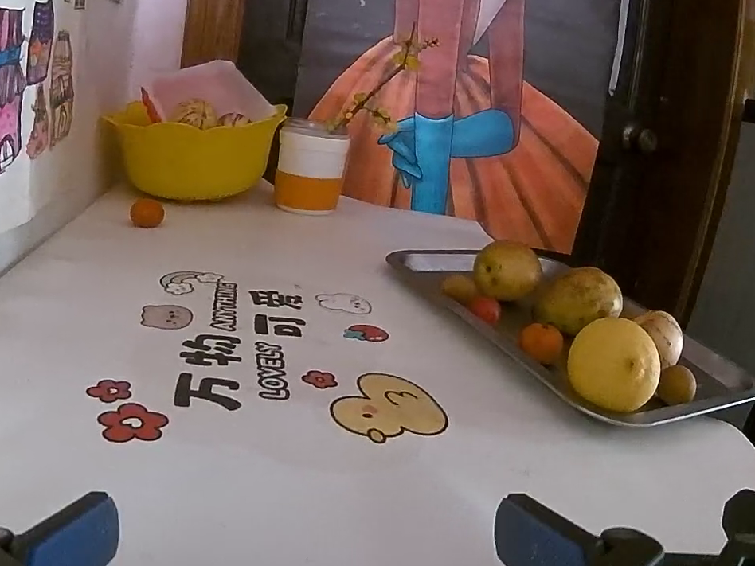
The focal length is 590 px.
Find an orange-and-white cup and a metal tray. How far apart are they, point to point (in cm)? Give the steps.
Orange-and-white cup: pixel (308, 174), depth ≈ 64.5 cm
Metal tray: pixel (737, 390), depth ≈ 34.3 cm
Offset in the image plane ≈ 38.4 cm
Depth offset = 64.5 - 34.3 = 30.2 cm
Distance = sqrt(offset in the image plane^2 + depth offset^2) = sqrt(38.4^2 + 30.2^2) = 48.9 cm
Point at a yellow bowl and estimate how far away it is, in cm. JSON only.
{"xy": [171, 160], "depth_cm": 58.9}
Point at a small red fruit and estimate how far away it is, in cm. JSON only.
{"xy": [485, 307], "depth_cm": 40.5}
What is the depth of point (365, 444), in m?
0.259
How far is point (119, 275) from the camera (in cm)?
41.2
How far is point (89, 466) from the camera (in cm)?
21.5
